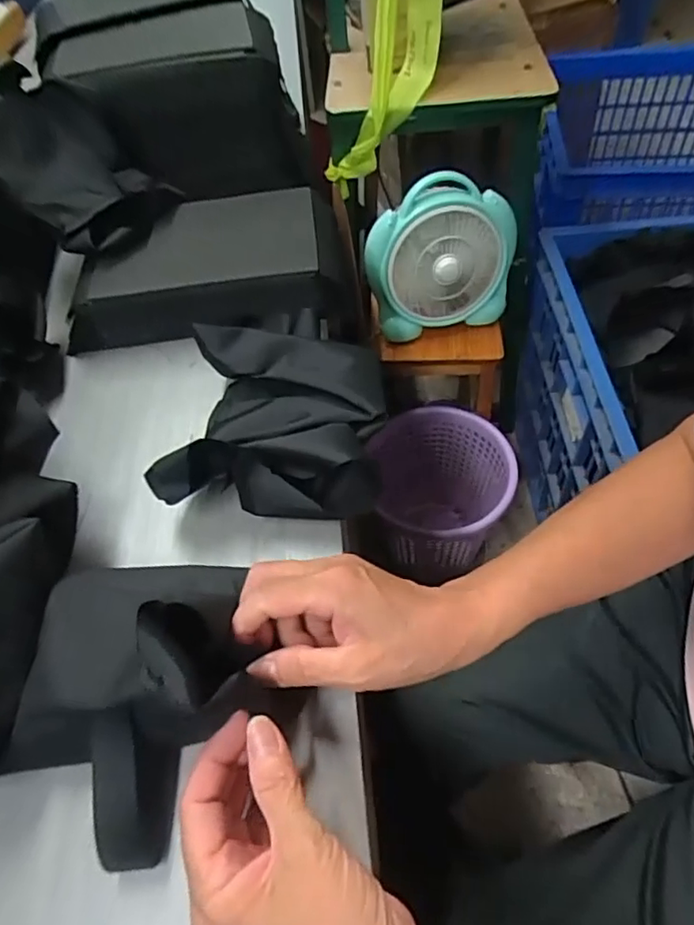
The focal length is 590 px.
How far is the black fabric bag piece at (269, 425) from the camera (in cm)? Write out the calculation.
Opposite edges: (145, 479), (376, 479)
Real span ≈ 18.5 cm
Span in the image = 376 − 145 = 231 px
Distance = focal length × real span / span in the image = 590 × 18.5 / 231 = 47.3 cm
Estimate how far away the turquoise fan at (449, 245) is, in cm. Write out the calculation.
Opposite edges: (440, 171), (440, 328)
Real span ≈ 24.6 cm
Span in the image = 328 − 171 = 157 px
Distance = focal length × real span / span in the image = 590 × 24.6 / 157 = 92.4 cm
